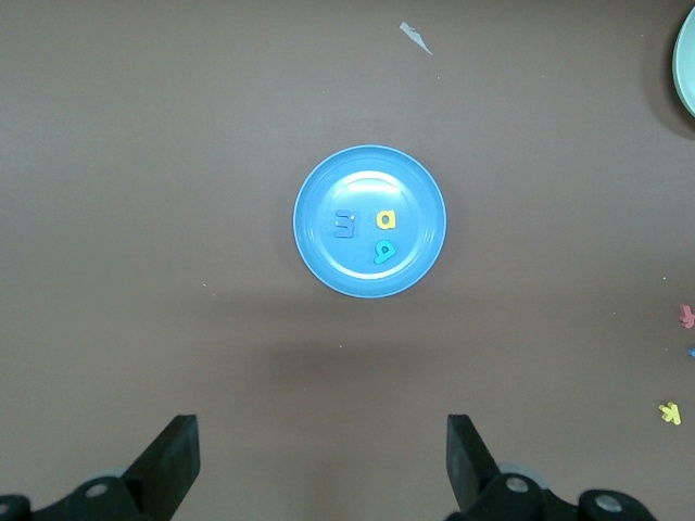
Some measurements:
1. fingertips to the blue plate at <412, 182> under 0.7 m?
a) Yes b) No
a)
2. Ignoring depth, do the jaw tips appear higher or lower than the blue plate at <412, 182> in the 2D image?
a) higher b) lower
b)
